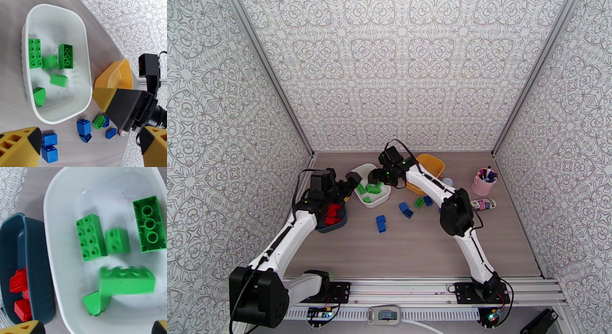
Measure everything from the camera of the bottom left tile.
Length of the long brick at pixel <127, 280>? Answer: ~6.2 cm
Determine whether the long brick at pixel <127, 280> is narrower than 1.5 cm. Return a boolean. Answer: false
